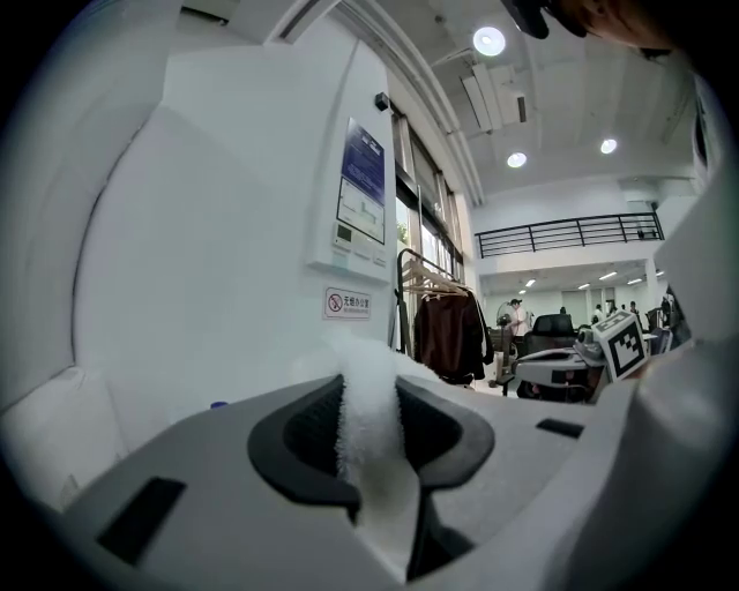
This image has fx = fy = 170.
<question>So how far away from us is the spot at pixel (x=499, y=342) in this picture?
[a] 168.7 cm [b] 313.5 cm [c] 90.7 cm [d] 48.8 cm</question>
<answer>b</answer>
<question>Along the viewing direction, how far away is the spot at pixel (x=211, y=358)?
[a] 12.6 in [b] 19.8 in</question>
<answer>a</answer>
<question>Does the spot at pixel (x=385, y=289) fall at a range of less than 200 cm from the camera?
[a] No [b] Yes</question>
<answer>b</answer>
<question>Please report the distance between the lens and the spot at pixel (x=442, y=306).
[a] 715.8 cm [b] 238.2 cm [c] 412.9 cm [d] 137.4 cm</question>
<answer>d</answer>
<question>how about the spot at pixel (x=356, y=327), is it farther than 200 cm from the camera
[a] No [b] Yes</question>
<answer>a</answer>
